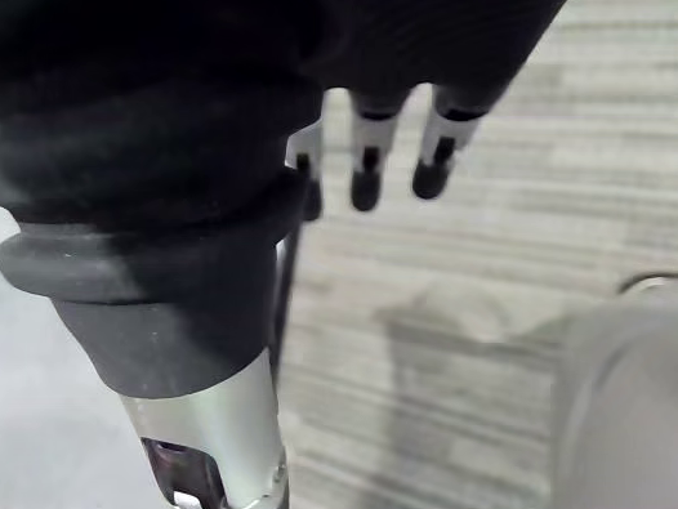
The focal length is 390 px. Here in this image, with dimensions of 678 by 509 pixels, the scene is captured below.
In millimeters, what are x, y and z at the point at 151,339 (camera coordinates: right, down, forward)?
(-31, 14, 64)

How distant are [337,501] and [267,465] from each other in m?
0.612

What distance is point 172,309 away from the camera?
0.203ft

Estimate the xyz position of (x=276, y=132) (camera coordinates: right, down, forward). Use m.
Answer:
(-0.010, -0.019, 0.061)

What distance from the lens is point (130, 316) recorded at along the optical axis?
61 millimetres

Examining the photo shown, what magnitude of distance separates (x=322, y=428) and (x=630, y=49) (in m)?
0.690

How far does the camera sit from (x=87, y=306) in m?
0.060

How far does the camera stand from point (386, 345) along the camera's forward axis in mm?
602

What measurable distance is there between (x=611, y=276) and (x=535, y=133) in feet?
0.703

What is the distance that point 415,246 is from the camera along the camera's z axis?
1.964 feet

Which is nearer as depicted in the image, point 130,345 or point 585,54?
point 130,345

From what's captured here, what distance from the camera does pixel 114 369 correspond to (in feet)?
0.227

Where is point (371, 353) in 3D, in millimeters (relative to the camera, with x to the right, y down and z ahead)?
(51, 154, 609)

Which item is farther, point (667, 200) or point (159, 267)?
point (667, 200)

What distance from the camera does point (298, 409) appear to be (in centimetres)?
64.5

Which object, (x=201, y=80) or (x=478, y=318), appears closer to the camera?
(x=201, y=80)

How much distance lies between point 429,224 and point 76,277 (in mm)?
568

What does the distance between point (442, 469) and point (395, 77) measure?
598 mm

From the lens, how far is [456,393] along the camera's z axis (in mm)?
559

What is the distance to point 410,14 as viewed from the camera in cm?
6.6

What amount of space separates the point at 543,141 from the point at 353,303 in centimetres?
35.9
